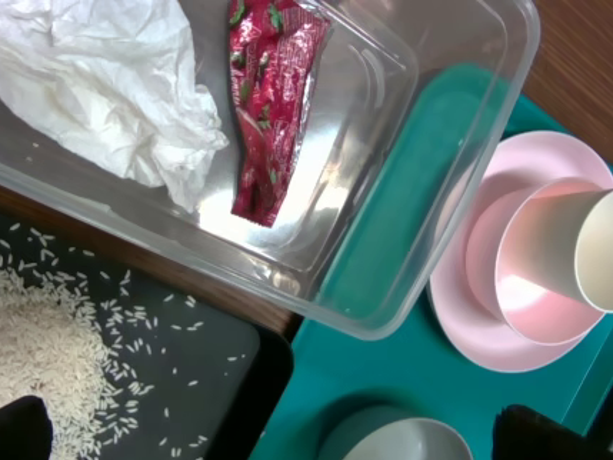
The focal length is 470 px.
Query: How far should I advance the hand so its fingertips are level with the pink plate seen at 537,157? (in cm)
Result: 27.7
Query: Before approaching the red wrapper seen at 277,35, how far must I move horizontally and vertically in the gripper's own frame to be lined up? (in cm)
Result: right 0.1; up 7.1
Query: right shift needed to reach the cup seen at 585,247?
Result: Yes
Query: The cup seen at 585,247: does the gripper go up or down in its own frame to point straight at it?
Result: down
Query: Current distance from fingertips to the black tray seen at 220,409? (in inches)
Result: 9.5
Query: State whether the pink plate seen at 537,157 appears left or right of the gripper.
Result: right
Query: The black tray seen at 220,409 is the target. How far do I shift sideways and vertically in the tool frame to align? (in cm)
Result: left 3.8; down 16.4
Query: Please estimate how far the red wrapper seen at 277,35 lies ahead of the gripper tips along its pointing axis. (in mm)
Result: 213
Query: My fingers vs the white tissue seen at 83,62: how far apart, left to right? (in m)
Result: left 0.097
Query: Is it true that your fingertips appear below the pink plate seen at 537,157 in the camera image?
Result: Yes
